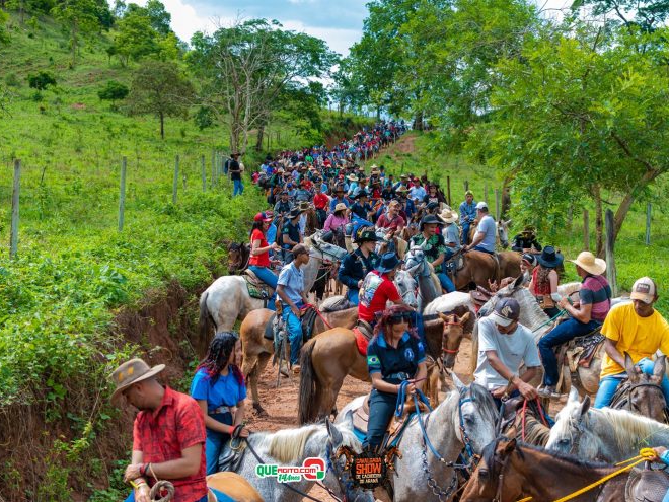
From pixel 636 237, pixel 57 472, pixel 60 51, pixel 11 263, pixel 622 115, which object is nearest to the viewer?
pixel 57 472

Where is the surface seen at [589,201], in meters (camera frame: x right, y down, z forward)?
(10.26, -2.00, 28.78)

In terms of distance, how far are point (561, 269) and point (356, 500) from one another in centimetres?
962

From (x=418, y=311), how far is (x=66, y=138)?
24.0m

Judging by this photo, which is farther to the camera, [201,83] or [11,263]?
[201,83]

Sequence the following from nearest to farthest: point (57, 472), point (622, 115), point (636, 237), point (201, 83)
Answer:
1. point (57, 472)
2. point (622, 115)
3. point (636, 237)
4. point (201, 83)

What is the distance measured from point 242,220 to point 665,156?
1211cm

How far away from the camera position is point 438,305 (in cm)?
1090

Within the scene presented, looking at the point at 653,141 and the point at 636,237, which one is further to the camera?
the point at 636,237

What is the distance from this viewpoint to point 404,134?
6014 cm

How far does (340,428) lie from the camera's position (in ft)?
18.7

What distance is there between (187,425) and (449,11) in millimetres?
29980

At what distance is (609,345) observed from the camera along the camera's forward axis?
22.9 feet

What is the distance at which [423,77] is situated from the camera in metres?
29.1

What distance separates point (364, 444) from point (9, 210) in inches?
507

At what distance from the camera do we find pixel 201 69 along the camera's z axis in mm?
41603

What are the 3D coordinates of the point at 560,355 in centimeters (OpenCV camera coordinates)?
(284, 132, 902)

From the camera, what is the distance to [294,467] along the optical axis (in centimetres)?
546

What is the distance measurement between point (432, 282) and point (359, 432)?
6187 mm

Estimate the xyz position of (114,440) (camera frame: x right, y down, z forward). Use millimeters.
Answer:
(-2347, 2018, 7599)

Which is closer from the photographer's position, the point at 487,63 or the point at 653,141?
the point at 653,141

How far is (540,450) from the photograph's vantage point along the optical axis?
508cm

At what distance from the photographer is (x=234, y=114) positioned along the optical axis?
36.0 m
